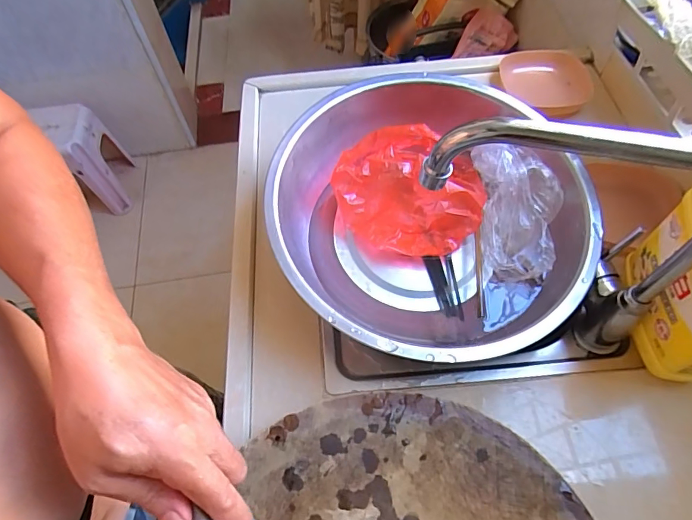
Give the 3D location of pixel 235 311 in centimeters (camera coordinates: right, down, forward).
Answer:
(-13.4, 6.2, 53.0)

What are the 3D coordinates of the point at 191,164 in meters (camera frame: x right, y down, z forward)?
(-0.640, -0.396, 1.794)

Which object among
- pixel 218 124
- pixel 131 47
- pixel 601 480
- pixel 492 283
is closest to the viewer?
pixel 601 480

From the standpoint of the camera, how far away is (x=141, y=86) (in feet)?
5.087

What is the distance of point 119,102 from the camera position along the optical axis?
1.563m

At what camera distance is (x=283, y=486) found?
15.59 inches

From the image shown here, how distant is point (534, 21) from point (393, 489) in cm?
104.8

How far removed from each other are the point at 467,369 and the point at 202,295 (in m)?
1.217

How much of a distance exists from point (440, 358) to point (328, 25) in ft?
5.118

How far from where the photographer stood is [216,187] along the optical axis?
5.680 ft

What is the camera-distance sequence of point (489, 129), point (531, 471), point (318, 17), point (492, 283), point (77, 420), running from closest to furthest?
point (77, 420)
point (489, 129)
point (531, 471)
point (492, 283)
point (318, 17)

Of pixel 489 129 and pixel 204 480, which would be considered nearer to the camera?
pixel 204 480

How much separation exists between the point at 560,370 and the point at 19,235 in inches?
20.69

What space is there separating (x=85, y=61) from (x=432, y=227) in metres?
1.428

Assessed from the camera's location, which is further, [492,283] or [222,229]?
[222,229]

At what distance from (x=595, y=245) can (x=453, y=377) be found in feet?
0.705

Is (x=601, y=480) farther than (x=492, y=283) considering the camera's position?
No

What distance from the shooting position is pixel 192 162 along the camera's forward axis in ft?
5.902

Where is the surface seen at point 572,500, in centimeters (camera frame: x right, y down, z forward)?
(19.9, 21.0, 39.2)

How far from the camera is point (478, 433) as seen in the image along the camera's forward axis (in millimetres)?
417

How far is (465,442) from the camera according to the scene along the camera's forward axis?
1.354ft

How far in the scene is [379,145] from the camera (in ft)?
1.902

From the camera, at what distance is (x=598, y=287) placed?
1.568ft
